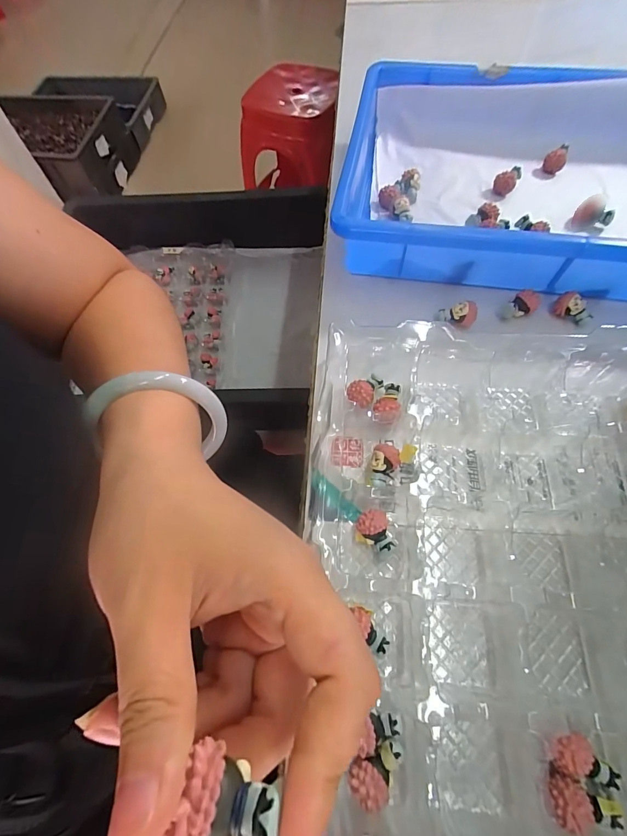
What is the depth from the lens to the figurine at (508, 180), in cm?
36.7
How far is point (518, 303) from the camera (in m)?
0.305
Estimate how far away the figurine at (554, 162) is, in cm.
37.7
